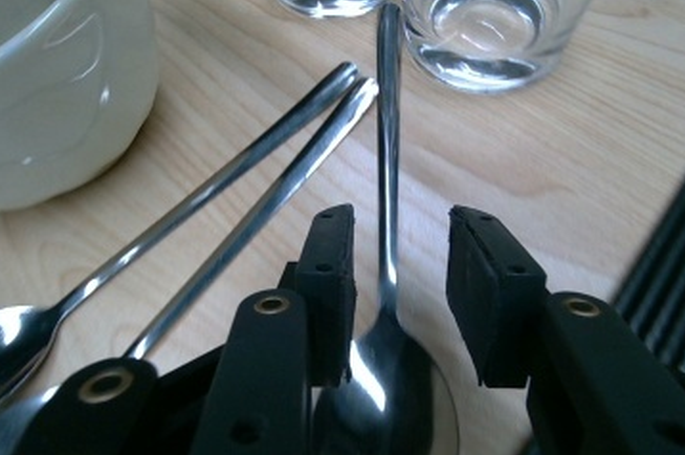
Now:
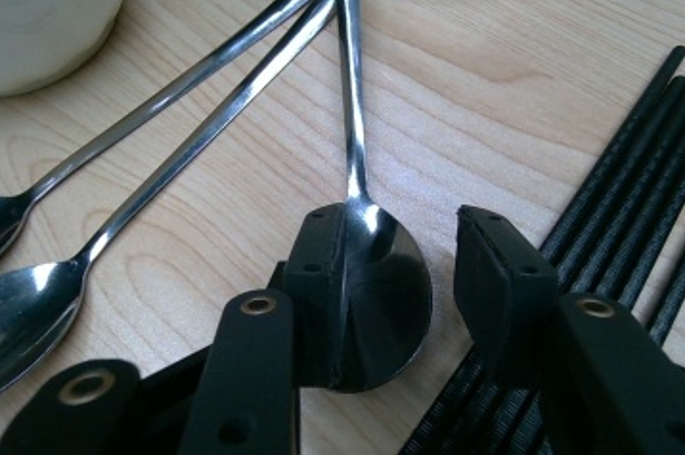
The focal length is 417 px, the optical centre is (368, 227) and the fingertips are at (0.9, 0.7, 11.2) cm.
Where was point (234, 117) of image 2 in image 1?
[259, 227]
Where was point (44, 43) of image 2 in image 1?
[79, 161]
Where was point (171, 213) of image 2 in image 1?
[194, 330]
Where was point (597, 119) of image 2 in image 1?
[619, 240]
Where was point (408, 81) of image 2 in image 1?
[429, 192]
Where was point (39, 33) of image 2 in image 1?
[74, 155]
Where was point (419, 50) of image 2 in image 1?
[441, 159]
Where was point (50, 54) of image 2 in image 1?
[82, 169]
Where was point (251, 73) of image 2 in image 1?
[277, 179]
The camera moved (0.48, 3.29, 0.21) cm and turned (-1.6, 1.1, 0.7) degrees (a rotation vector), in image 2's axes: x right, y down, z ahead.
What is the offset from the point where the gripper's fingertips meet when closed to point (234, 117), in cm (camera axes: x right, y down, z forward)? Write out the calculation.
Same point in image 1: (259, 227)
Lens distortion: small
With the camera's turn undone = (259, 227) rotated by (1.6, -1.1, -0.7) degrees = (250, 217)
Parallax in y = 217 - 117 = 100 px
Pixels from centre = 217 - 227 = -10 px
Depth = (focal length · move down - pixels from centre · move ahead) / parallax = (417 · 3.29 - (-10) · 0.21) / 100 = (1371.93 - (-2.1)) / 100 = 1374.03 / 100 = 13.7 cm
Right of the camera = (x - centre x) · depth / focal length = (234 - 368) · 13.7 / 417 = -4.4 cm
Down from the camera = (y - centre y) · depth / focal length = (117 - 227) · 13.7 / 417 = -3.6 cm
Offset = (right, down, depth) - fingertips = (-4.4, -3.6, 13.7) - (0.9, 0.7, 11.2) = (-5.3, -4.3, 2.5) cm
Would the fingertips close on that exact spot? no
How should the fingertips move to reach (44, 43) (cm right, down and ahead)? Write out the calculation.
Same point in image 1: (79, 161)
Lens distortion: small
With the camera's turn undone = (79, 161) rotated by (1.6, -1.1, -0.7) degrees = (65, 152)
Parallax in y = 152 - 43 = 109 px
Pixels from centre = 152 - 227 = -75 px
Depth = (focal length · move down - pixels from centre · move ahead) / parallax = (417 · 3.29 - (-75) · 0.21) / 109 = (1371.93 - (-15.75)) / 109 = 1387.68 / 109 = 12.7 cm
Right of the camera = (x - centre x) · depth / focal length = (44 - 368) · 12.7 / 417 = -9.9 cm
Down from the camera = (y - centre y) · depth / focal length = (43 - 227) · 12.7 / 417 = -5.6 cm
Offset = (right, down, depth) - fingertips = (-9.9, -5.6, 12.7) - (0.9, 0.7, 11.2) = (-10.8, -6.3, 1.5) cm
Would the fingertips close on that exact spot? no
